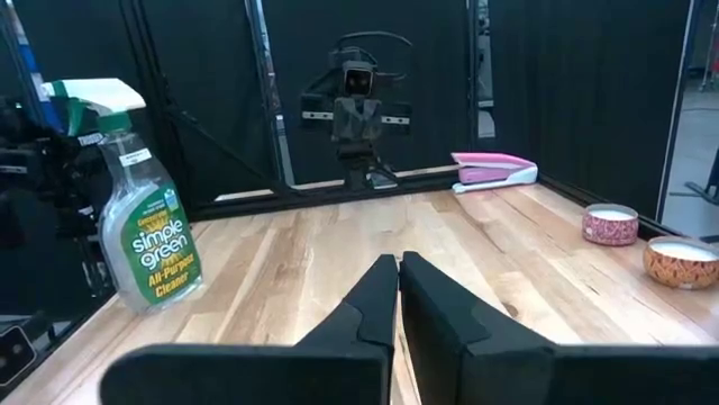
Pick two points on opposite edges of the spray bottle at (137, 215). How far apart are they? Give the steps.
Physical size ≈ 27.1 cm
Edge pixels: (89, 80), (169, 302)
Apparent size = √((169 - 89)² + (302 - 80)²) = 236 px
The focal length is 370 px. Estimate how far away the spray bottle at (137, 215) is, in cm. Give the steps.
Distance = focal length × physical size / apparent size = 370 × 27.1 / 236 = 42.5 cm
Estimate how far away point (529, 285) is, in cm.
41.0
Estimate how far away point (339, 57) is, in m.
0.61
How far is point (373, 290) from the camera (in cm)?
7.8
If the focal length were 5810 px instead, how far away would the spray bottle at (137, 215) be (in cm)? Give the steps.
Distance = focal length × physical size / apparent size = 5810 × 27.1 / 236 = 667.2 cm
